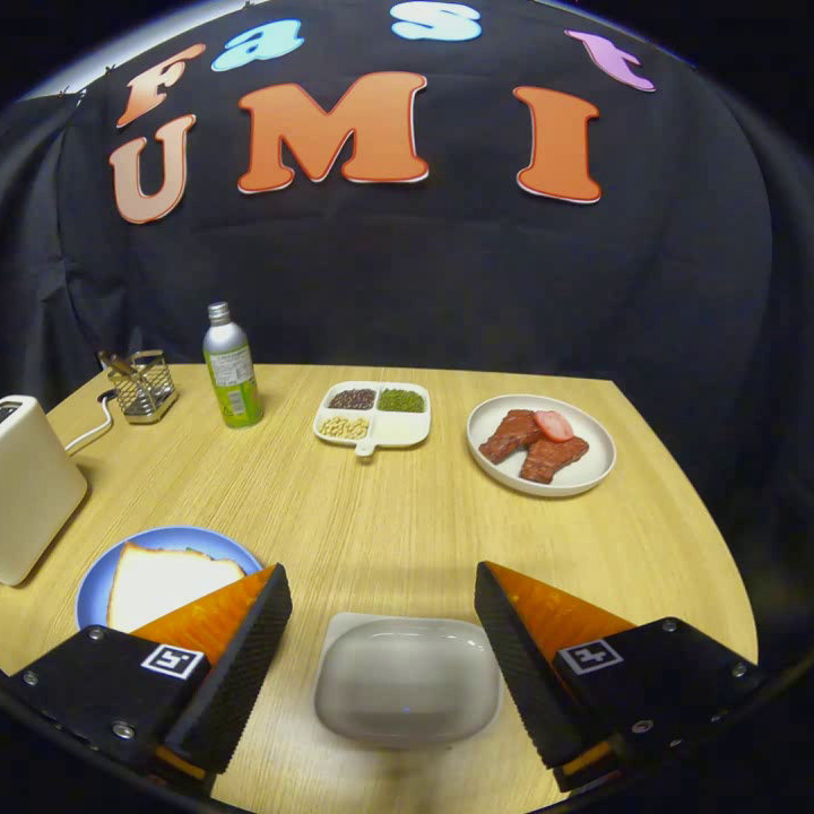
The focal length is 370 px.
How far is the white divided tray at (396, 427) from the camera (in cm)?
51.2
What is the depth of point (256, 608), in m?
0.101
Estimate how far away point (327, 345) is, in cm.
75.5
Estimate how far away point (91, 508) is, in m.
0.351
